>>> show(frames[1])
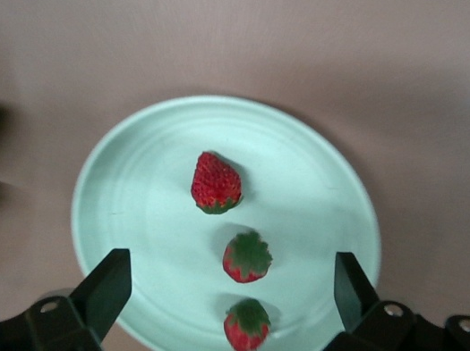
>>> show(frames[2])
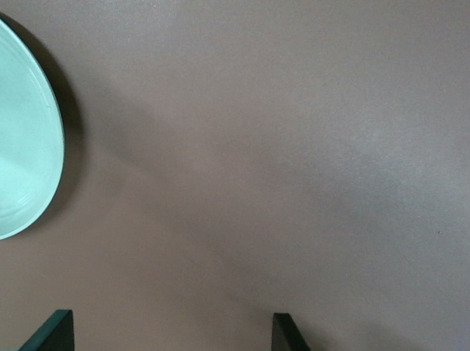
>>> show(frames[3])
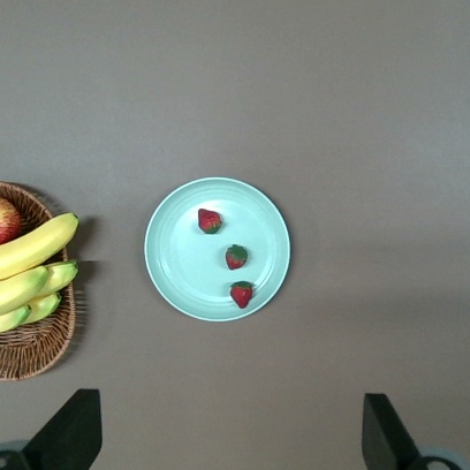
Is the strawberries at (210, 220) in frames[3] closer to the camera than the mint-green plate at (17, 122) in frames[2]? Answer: No
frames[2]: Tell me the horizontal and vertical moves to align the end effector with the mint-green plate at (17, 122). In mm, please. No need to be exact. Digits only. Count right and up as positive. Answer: [-133, 119]
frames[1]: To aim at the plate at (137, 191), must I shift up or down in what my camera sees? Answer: up
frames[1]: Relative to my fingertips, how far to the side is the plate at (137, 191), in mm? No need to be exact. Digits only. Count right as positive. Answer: -73
